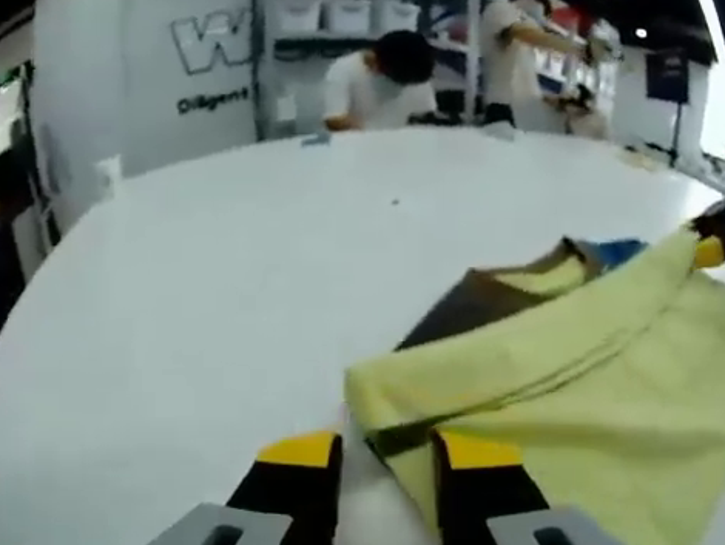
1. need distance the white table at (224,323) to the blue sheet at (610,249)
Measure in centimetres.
Estimated: 34.1 centimetres.
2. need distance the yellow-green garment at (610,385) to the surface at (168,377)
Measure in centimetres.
Estimated: 24.5 centimetres.
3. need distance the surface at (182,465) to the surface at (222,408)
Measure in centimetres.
Estimated: 3.8 centimetres.
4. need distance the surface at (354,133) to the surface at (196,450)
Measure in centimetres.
Estimated: 87.9 centimetres.
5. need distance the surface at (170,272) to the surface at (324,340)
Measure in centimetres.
Estimated: 17.1 centimetres.
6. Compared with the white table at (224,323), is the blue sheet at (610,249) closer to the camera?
no
